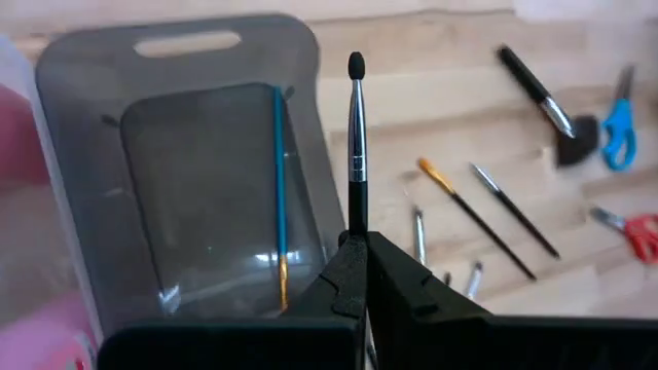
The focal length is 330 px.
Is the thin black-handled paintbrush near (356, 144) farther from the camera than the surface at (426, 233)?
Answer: no
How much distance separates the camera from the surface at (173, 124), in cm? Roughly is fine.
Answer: 24
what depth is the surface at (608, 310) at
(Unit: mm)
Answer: 357
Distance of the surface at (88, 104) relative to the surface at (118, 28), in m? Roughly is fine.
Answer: 0.09
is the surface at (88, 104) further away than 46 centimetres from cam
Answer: no
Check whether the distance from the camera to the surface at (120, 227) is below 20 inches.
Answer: yes
